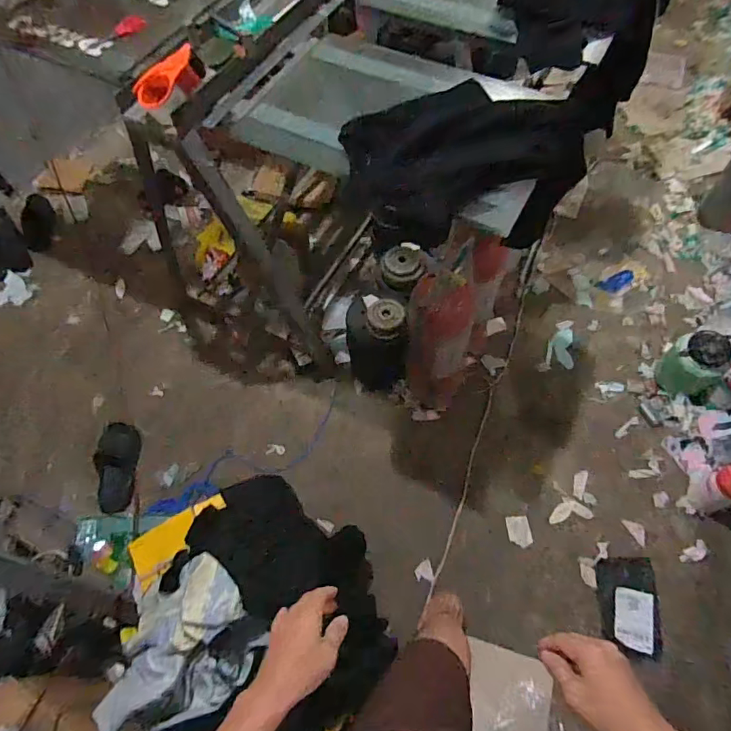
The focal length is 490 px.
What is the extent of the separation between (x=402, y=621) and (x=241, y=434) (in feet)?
2.485

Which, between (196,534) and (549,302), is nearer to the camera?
(196,534)

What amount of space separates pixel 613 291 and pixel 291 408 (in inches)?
49.94

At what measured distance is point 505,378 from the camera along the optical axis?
1.600 metres

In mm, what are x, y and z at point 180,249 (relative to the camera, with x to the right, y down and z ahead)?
(-779, -488, 2049)

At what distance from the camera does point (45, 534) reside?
1.536 metres

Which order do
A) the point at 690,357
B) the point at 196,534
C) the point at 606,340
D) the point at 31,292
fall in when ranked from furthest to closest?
the point at 31,292 > the point at 606,340 > the point at 690,357 > the point at 196,534

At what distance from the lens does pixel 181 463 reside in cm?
157.2

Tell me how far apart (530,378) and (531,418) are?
5.73 inches

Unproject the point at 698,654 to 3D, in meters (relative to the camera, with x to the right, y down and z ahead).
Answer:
(0.873, 0.756, 1.275)

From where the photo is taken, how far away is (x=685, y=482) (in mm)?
1447

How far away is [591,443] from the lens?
1534mm

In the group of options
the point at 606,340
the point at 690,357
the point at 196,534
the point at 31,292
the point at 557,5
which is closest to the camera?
the point at 196,534

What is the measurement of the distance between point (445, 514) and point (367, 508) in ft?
0.770

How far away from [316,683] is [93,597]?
116.0 cm

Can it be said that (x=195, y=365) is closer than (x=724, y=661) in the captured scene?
No

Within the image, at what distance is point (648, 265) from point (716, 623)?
1.218m

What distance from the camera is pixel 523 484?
1.475m

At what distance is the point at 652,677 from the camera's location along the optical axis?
1271 mm

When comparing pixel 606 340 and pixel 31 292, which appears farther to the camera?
pixel 31 292

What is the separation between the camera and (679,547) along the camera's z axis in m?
1.377

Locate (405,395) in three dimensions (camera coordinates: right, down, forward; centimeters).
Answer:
(12.9, 9.8, 159.0)

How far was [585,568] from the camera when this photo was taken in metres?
1.368
